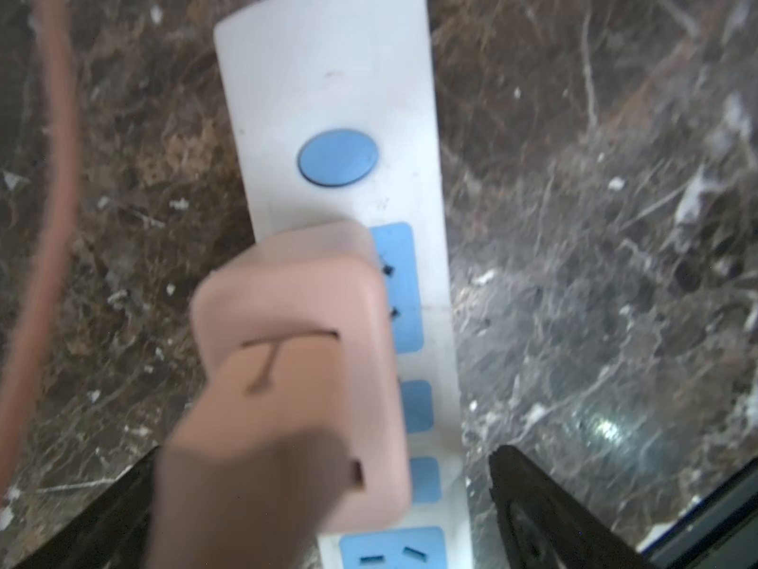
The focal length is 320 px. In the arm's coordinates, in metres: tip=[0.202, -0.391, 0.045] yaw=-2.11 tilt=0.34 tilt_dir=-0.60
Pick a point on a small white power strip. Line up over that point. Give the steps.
Small white power strip: pixel (326, 98)
Where the gripper would land: (328, 407)
Gap right in the picture ~ -0.002 m
Gap up in the picture ~ 0.098 m
Picture right, in the arm's axes = (cos(yaw), sin(yaw)) = (cos(-2.11), sin(-2.11)) = (-0.513, -0.858)
Picture up, in the arm's axes = (-sin(yaw), cos(yaw)) = (0.858, -0.513)
Move = gap right * picture right + gap up * picture up = -0.002 * (-0.513, -0.858) + 0.098 * (0.858, -0.513) = (0.085, -0.049) m
Target = tip + move = (0.202, -0.391) + (0.085, -0.049) = (0.287, -0.440) m
Length of the move = sqrt(0.085**2 + (-0.049)**2) = 0.098 m
Lined up before moving (within 0.02 m)? 0.098 >= 0.02, so no
